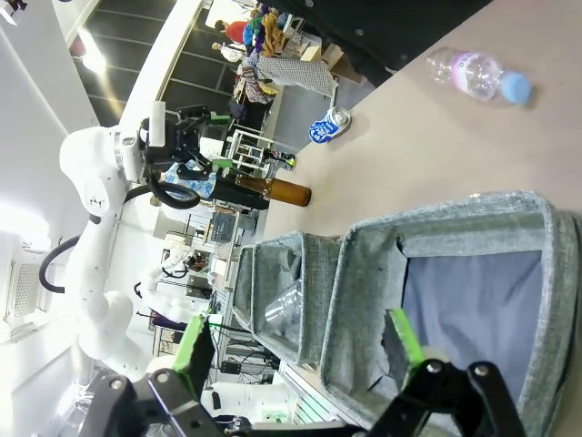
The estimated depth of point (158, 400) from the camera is 9 cm.
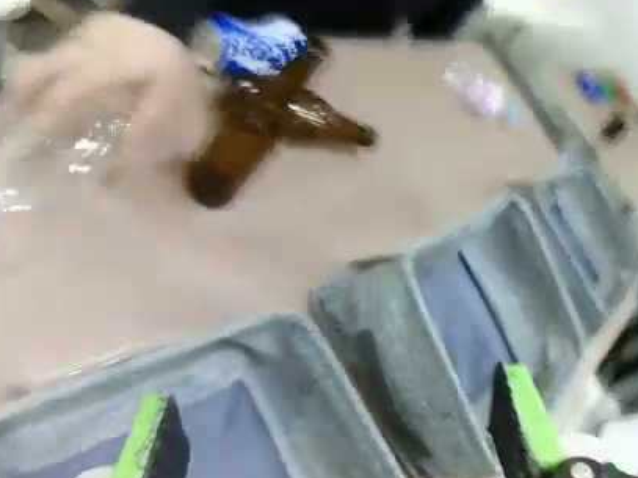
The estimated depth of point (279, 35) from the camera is 63 cm.
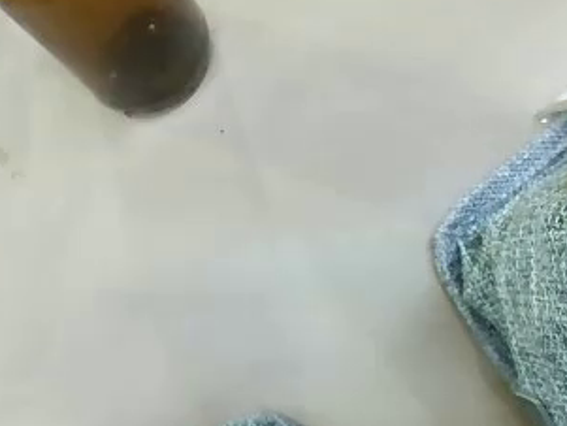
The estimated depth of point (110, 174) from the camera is 27 cm.
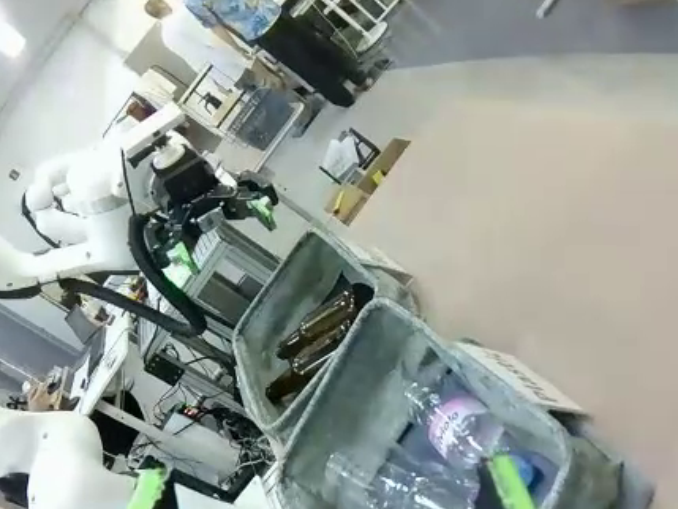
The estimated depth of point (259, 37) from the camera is 408 cm.
